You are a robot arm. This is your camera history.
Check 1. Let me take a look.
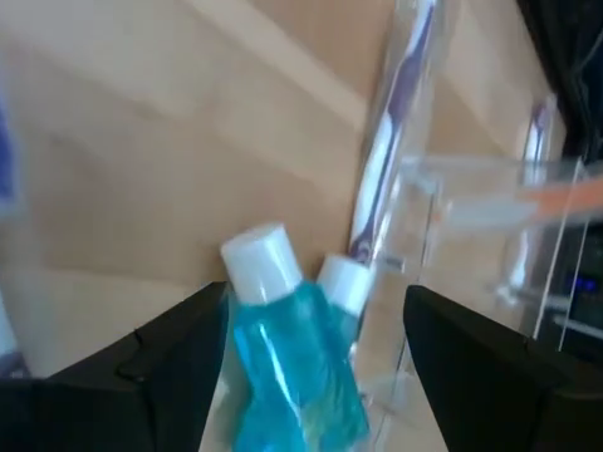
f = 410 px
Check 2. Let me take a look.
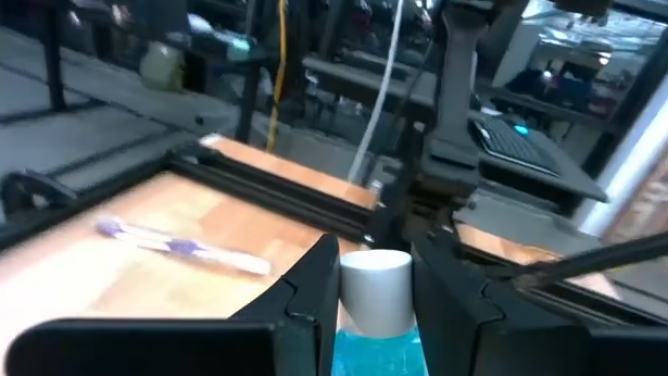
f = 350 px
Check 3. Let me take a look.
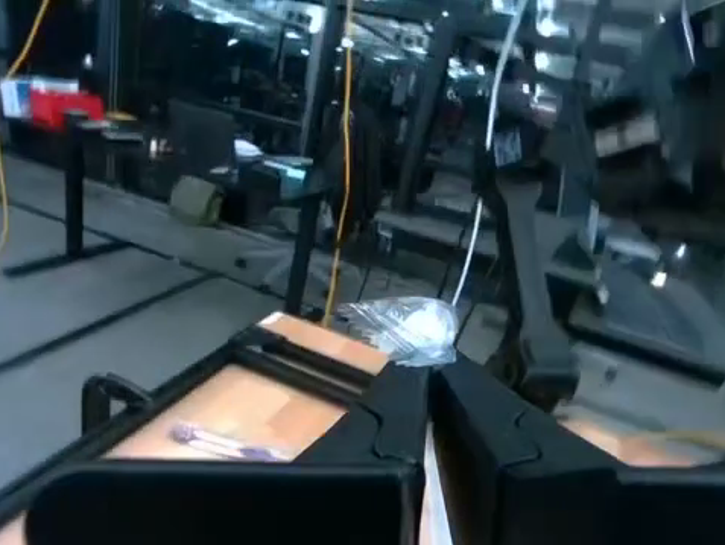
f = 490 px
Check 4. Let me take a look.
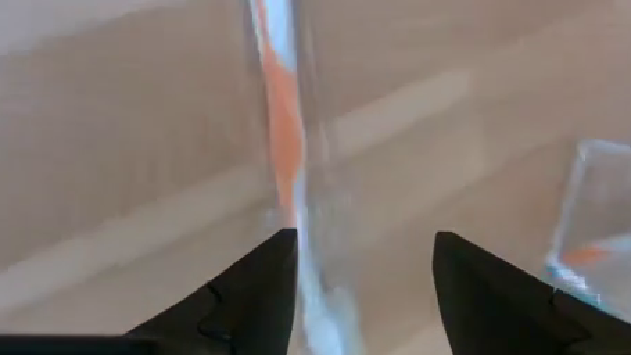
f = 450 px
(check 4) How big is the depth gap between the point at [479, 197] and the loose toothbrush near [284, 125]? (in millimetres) My estimate is 38 millimeters.
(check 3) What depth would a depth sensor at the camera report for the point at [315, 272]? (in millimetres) Its depth is about 2967 millimeters.
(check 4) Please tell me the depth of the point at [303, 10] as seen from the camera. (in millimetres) Roughly 128 millimeters.
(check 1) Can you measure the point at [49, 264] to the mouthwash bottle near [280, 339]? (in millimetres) Straight line: 71 millimeters.
